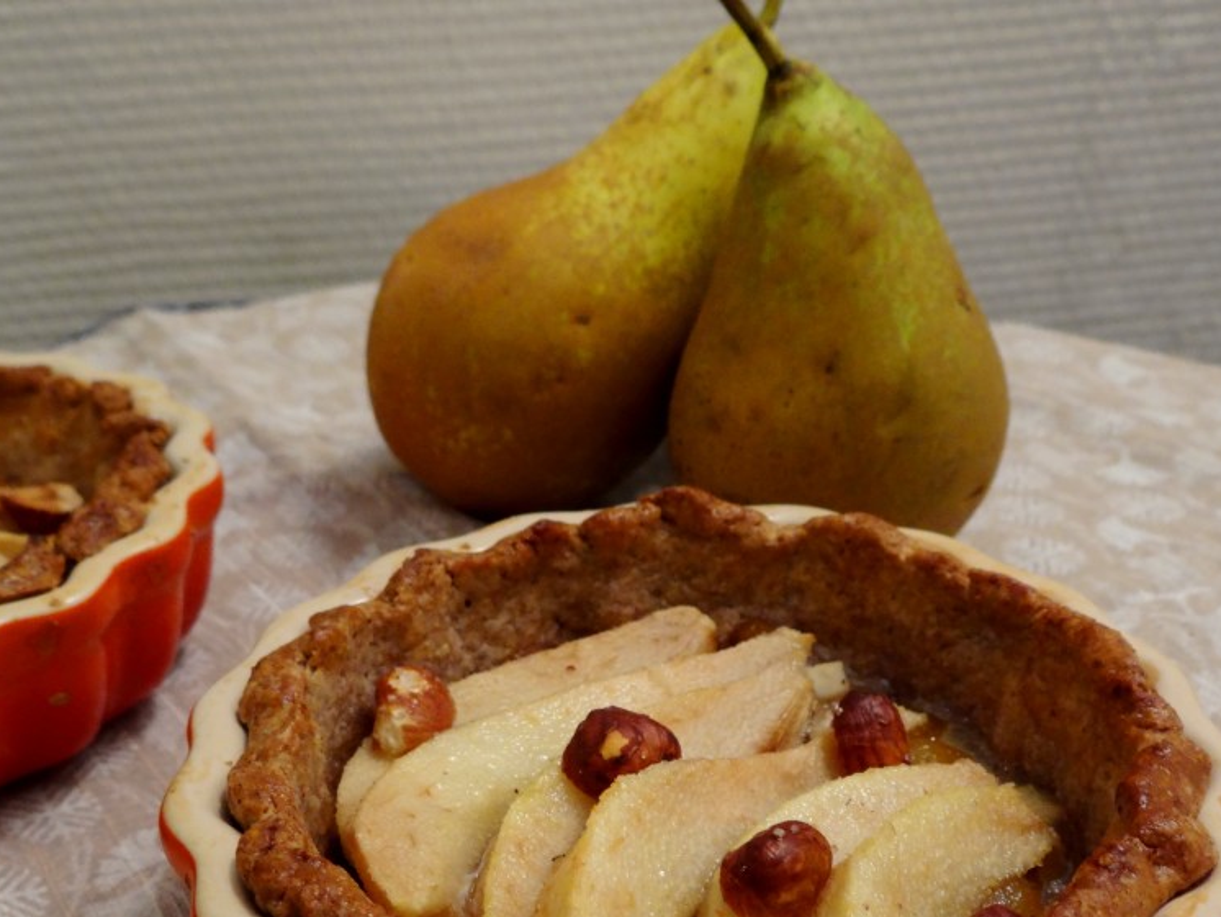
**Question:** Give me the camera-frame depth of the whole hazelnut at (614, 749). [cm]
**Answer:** roughly 24.6 centimeters

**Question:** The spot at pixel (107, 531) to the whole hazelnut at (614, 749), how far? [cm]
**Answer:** roughly 8.6 centimeters

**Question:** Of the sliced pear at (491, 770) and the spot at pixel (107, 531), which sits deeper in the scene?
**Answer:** the spot at pixel (107, 531)

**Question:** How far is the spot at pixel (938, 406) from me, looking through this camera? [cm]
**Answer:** roughly 31.6 centimeters

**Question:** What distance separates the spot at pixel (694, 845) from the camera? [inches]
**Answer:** roughly 9.5 inches

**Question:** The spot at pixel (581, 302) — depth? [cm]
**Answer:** roughly 33.3 centimeters

